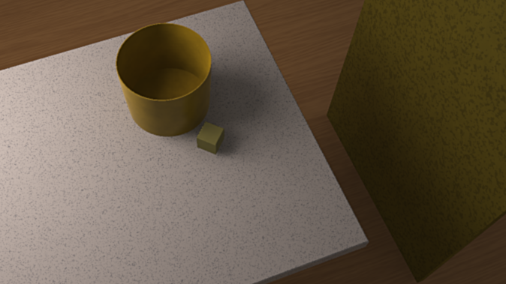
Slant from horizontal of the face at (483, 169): 90 degrees
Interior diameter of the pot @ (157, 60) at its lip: 16.1 cm
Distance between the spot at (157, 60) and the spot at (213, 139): 20.8 cm
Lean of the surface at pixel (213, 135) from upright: 90 degrees
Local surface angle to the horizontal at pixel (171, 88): 0 degrees
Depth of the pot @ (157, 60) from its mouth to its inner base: 12.6 cm
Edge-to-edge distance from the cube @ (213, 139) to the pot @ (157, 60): 1.7 cm
